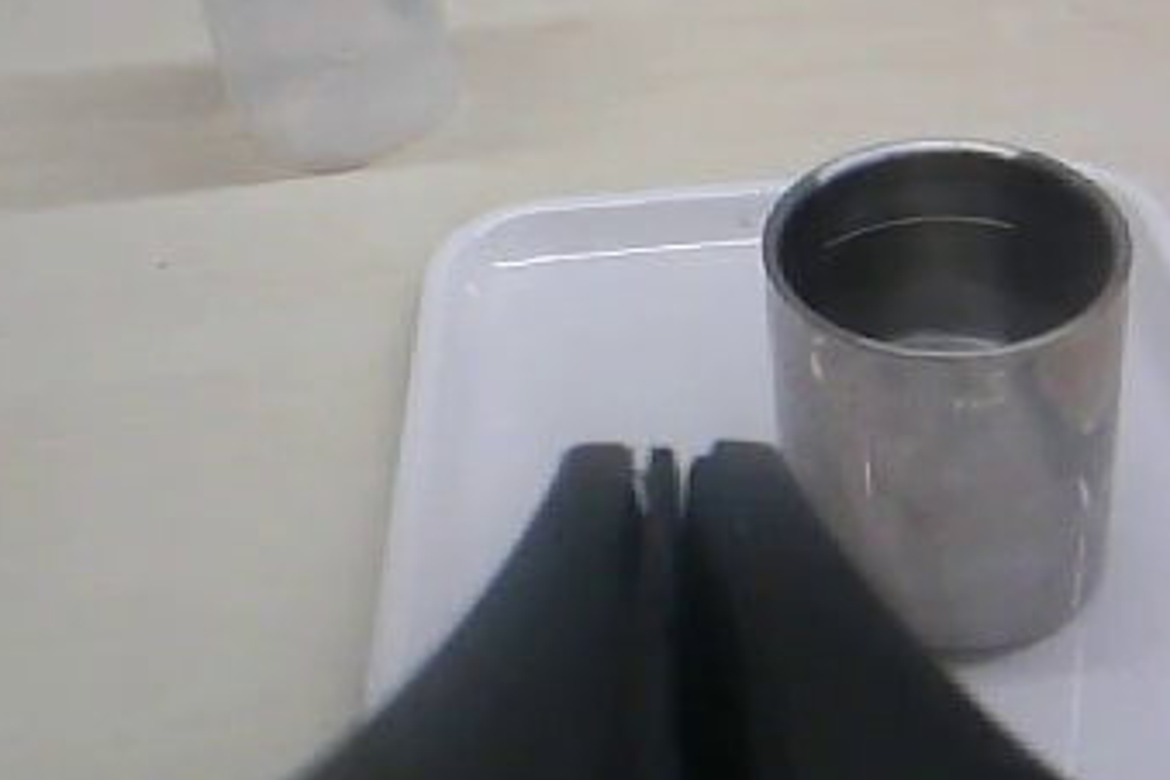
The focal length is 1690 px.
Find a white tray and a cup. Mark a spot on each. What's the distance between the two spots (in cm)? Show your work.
White tray: pixel (533, 377), depth ≈ 41.9 cm
Cup: pixel (943, 391), depth ≈ 30.4 cm
Difference in the image plane ≈ 8.5 cm
Depth difference = 41.9 - 30.4 = 11.5 cm
Distance = sqrt(difference in the image plane^2 + depth difference^2) = sqrt(8.5^2 + 11.5^2) = 14.3 cm
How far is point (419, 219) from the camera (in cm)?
48.6
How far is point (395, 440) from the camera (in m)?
0.405
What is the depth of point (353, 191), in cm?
50.1
